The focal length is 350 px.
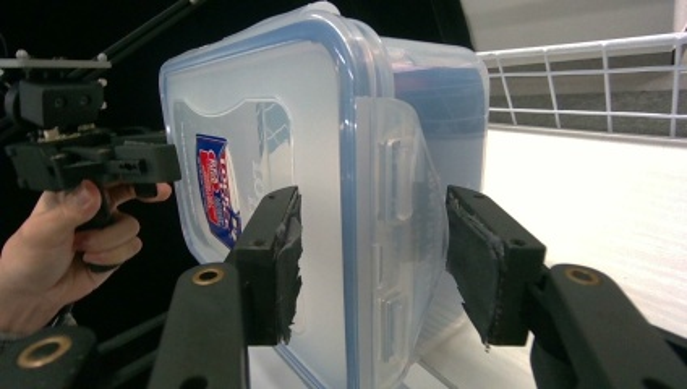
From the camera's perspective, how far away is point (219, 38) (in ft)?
3.504

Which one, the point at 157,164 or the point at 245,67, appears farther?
the point at 157,164

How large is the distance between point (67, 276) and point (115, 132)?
0.124 meters

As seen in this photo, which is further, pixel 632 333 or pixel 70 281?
pixel 70 281

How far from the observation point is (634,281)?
0.306m

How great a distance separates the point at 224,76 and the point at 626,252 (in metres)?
0.373

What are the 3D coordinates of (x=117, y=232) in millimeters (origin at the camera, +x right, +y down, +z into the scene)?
(-183, 31, 285)

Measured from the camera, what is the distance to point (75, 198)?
0.763 ft

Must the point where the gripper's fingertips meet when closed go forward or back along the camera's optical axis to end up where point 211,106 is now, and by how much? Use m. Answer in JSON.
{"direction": "forward", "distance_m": 0.088}

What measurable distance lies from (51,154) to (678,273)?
1.587 ft

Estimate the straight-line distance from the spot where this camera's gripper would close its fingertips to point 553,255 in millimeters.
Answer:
322

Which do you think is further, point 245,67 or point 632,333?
point 245,67

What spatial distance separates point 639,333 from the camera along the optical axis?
5.2 centimetres

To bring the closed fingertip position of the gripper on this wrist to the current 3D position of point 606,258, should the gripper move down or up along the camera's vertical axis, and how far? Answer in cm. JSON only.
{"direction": "down", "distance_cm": 5.4}

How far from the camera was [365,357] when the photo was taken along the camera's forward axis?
0.313 feet

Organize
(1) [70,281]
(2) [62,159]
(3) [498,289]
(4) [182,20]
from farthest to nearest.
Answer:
(4) [182,20], (1) [70,281], (2) [62,159], (3) [498,289]

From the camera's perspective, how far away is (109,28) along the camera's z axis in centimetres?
91.9

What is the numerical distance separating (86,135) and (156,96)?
0.865 metres

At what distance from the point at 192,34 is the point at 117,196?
907 mm

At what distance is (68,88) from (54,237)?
10.8 centimetres

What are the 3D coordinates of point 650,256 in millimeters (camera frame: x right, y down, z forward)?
(276, 56, 313)

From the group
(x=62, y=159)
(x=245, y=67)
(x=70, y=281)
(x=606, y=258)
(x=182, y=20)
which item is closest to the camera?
(x=245, y=67)

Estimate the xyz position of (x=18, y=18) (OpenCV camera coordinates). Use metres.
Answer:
(-0.760, -0.411, 0.825)

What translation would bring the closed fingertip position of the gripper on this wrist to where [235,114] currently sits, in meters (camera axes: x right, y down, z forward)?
(-0.063, -0.047, 0.067)

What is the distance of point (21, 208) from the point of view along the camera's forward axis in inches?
34.79

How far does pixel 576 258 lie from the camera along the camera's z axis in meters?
0.343

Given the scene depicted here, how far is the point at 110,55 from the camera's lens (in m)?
0.928
